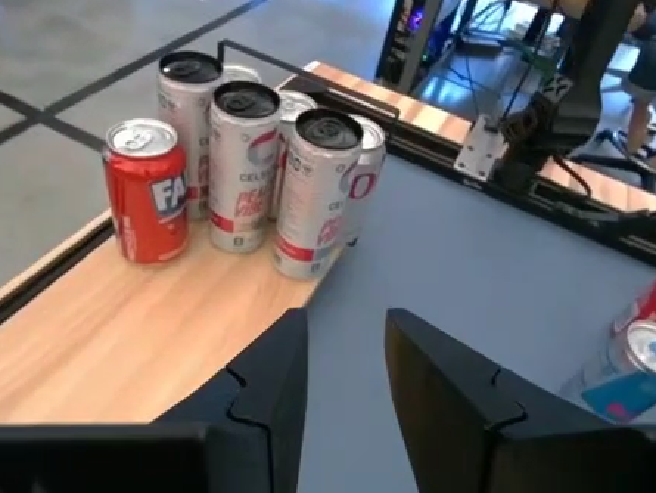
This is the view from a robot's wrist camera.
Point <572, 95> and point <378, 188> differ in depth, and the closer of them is point <572, 95>.
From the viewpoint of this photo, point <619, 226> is 27 inches away.
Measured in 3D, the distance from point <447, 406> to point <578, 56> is 25 inches.
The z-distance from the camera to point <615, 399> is 15 inches.
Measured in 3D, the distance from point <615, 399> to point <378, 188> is 15 inches.
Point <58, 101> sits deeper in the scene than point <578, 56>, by 61 inches.
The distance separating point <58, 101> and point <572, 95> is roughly 88 inches.
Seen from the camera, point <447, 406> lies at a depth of 3 inches.
